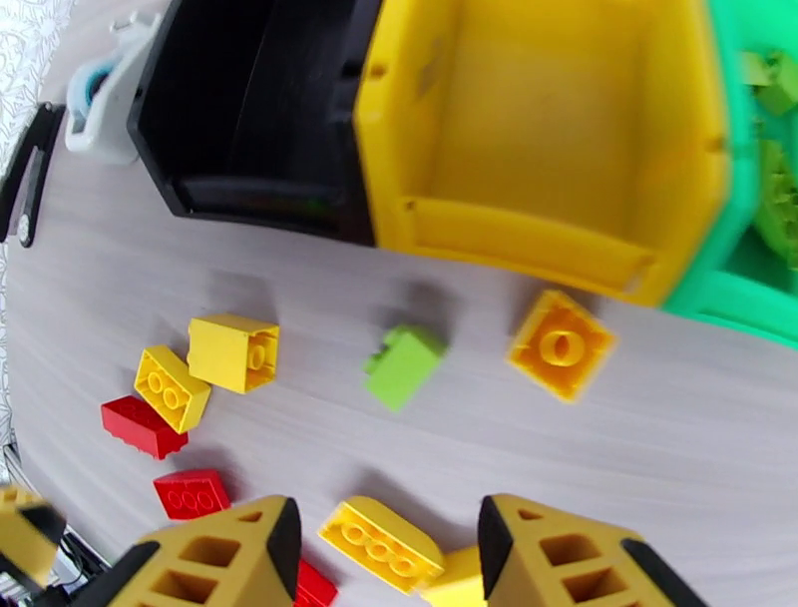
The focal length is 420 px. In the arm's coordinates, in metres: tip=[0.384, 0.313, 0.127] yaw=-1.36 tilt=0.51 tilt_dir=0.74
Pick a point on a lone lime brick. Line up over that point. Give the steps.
Lone lime brick: pixel (404, 365)
Going straight down, the gripper lands at: (465, 396)
Gap right in the image ≈ -0.022 m
Gap up in the image ≈ 0.021 m
Image right, in the arm's axes = (cos(yaw), sin(yaw)) = (cos(-1.36), sin(-1.36)) = (0.209, -0.978)
Image up, in the arm's axes = (-sin(yaw), cos(yaw)) = (0.978, 0.209)
Move = gap right · image right + gap up · image up = -0.022 · (0.209, -0.978) + 0.021 · (0.978, 0.209) = (0.016, 0.026) m
Target = tip + move = (0.384, 0.313) + (0.016, 0.026) = (0.400, 0.339) m
Length of the move = √(0.016² + 0.026²) = 0.031 m
Lined up before moving (within 0.02 m)? 0.031 ≥ 0.02, so no
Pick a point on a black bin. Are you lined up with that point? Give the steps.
Black bin: pixel (249, 194)
Going straight down, the gripper lands at: (465, 396)
Gap right in the image ≈ -0.087 m
Gap up in the image ≈ 0.095 m
Image right, in the arm's axes = (cos(yaw), sin(yaw)) = (cos(-1.36), sin(-1.36)) = (0.209, -0.978)
Image up, in the arm's axes = (-sin(yaw), cos(yaw)) = (0.978, 0.209)
Move = gap right · image right + gap up · image up = -0.087 · (0.209, -0.978) + 0.095 · (0.978, 0.209) = (0.075, 0.105) m
Target = tip + move = (0.384, 0.313) + (0.075, 0.105) = (0.459, 0.418) m
Length of the move = √(0.075² + 0.105²) = 0.129 m
Lined up (within 0.02 m)? 0.129 ≥ 0.02, so no
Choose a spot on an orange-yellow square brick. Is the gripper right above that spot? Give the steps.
Orange-yellow square brick: pixel (561, 343)
Going straight down, the gripper lands at: (465, 396)
Gap right in the image ≈ 0.041 m
Gap up in the image ≈ 0.032 m
Image right, in the arm's axes = (cos(yaw), sin(yaw)) = (cos(-1.36), sin(-1.36)) = (0.209, -0.978)
Image up, in the arm's axes = (-sin(yaw), cos(yaw)) = (0.978, 0.209)
Move = gap right · image right + gap up · image up = 0.041 · (0.209, -0.978) + 0.032 · (0.978, 0.209) = (0.040, -0.033) m
Target = tip + move = (0.384, 0.313) + (0.040, -0.033) = (0.424, 0.280) m
Length of the move = √(0.040² + (-0.033)²) = 0.052 m
Lined up (within 0.02 m)? 0.052 ≥ 0.02, so no
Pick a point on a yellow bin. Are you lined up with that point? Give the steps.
Yellow bin: pixel (530, 235)
Going straight down, the gripper lands at: (465, 396)
Gap right in the image ≈ 0.029 m
Gap up in the image ≈ 0.072 m
Image right, in the arm's axes = (cos(yaw), sin(yaw)) = (cos(-1.36), sin(-1.36)) = (0.209, -0.978)
Image up, in the arm's axes = (-sin(yaw), cos(yaw)) = (0.978, 0.209)
Move = gap right · image right + gap up · image up = 0.029 · (0.209, -0.978) + 0.072 · (0.978, 0.209) = (0.076, -0.013) m
Target = tip + move = (0.384, 0.313) + (0.076, -0.013) = (0.460, 0.300) m
Length of the move = √(0.076² + (-0.013)²) = 0.077 m
Lined up (within 0.02 m)? 0.077 ≥ 0.02, so no
